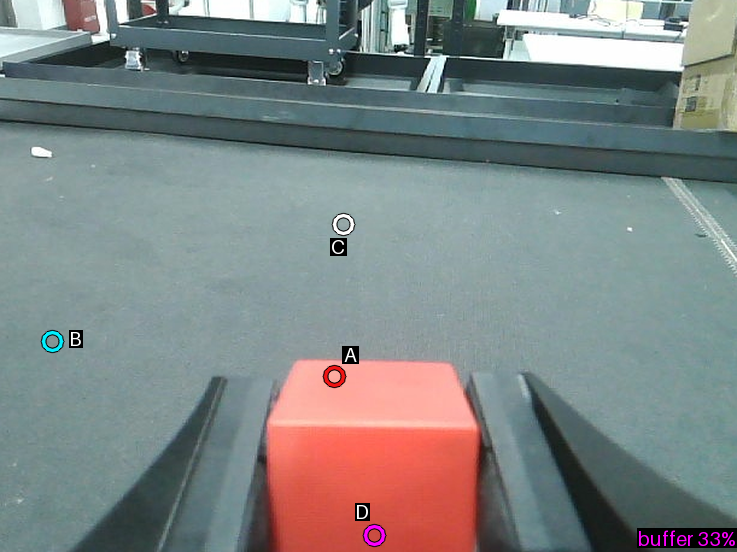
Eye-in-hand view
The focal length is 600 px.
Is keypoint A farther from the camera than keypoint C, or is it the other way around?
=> Keypoint C
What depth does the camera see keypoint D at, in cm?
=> 9.5 centimetres
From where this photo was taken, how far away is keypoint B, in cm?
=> 54.6 centimetres
